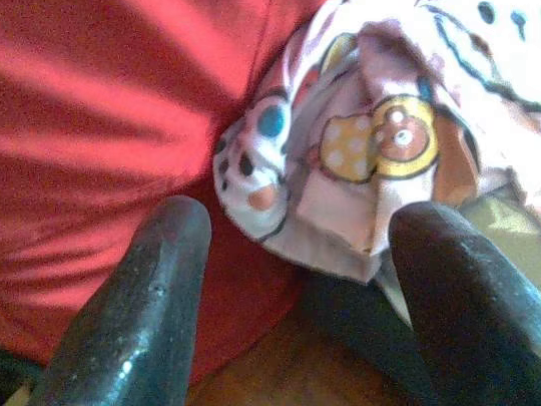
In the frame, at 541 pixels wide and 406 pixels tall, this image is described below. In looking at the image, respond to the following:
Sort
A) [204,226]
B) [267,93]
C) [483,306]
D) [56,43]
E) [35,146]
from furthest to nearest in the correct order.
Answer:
[267,93]
[35,146]
[56,43]
[204,226]
[483,306]

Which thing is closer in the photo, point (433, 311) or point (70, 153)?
point (433, 311)

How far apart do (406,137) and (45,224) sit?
28.6 cm

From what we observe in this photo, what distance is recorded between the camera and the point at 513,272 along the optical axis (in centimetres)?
6.8

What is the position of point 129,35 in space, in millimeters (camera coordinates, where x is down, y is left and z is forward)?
(-84, 71, 201)

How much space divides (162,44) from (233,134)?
17.5 centimetres

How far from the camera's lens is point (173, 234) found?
0.079m

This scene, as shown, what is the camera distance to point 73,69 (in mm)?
192

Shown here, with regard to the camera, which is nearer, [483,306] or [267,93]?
[483,306]

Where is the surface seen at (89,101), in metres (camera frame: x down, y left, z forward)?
(-0.054, 0.097, 0.216)

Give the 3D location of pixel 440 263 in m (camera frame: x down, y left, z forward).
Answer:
(0.011, -0.032, 0.078)

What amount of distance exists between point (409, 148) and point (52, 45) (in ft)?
0.891

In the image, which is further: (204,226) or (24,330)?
(24,330)

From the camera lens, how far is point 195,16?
23.3cm

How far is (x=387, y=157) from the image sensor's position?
344 mm

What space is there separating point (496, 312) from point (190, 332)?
54 mm

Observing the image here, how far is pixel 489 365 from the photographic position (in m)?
0.062

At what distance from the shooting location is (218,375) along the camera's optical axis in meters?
0.681

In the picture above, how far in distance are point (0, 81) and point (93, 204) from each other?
0.436 ft

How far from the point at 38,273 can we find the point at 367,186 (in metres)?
0.277

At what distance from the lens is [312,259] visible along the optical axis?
0.455 meters

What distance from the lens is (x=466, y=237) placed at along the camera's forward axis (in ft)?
0.257

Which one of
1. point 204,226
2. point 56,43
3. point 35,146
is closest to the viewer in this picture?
point 204,226
